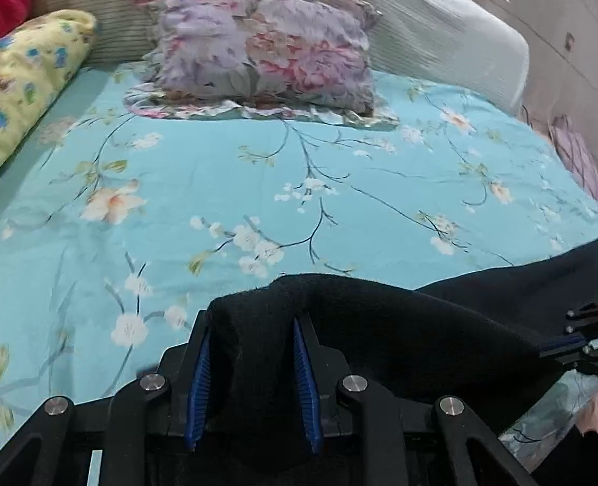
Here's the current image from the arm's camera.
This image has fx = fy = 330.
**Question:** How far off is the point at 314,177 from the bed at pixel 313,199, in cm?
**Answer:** 4.2 centimeters

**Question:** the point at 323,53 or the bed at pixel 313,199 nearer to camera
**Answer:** the bed at pixel 313,199

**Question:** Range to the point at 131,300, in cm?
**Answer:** 23.1 centimeters

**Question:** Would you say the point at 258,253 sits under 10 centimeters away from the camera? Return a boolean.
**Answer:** false

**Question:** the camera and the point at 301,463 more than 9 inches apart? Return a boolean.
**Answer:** false

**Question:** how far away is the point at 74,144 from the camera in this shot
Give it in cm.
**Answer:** 33.7 centimeters

